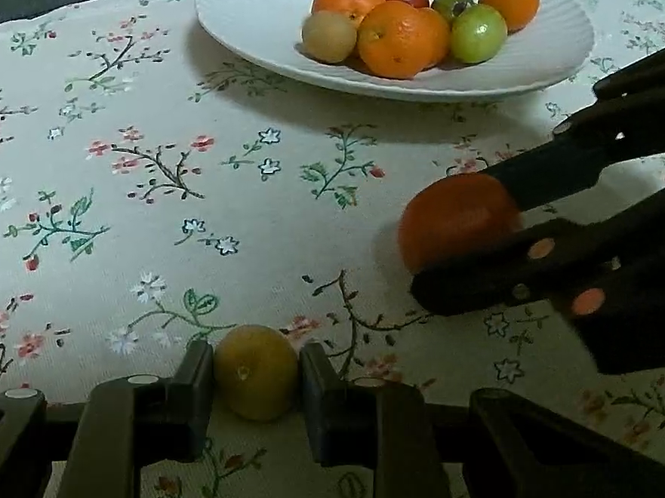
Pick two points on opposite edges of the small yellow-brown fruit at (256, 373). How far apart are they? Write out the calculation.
Physical span ≈ 2.7 cm
Edge pixels: (256, 324), (256, 422)
Span in pixels = 422 − 324 = 98 px
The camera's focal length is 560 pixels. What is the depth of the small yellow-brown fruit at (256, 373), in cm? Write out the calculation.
Distance from the camera = focal length × physical span ÷ span in pixels = 560 × 2.7 ÷ 98 = 15.4 cm
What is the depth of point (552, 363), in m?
0.158
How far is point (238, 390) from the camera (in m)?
0.146
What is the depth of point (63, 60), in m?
0.302
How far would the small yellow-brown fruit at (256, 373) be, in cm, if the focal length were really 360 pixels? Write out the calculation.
Distance from the camera = focal length × physical span ÷ span in pixels = 360 × 2.7 ÷ 98 = 9.9 cm
